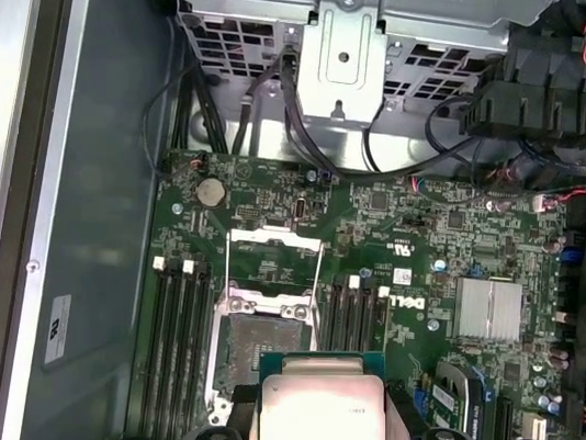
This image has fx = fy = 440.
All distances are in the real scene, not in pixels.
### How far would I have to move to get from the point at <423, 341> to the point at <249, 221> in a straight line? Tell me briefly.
roughly 15.3 cm

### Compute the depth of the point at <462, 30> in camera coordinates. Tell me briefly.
Estimated at 25.1 cm.

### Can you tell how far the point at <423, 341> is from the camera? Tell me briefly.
Looks like 31.3 cm.

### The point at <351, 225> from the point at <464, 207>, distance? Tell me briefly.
Looks like 8.6 cm.

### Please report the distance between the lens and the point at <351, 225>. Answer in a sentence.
The depth is 32.0 cm.

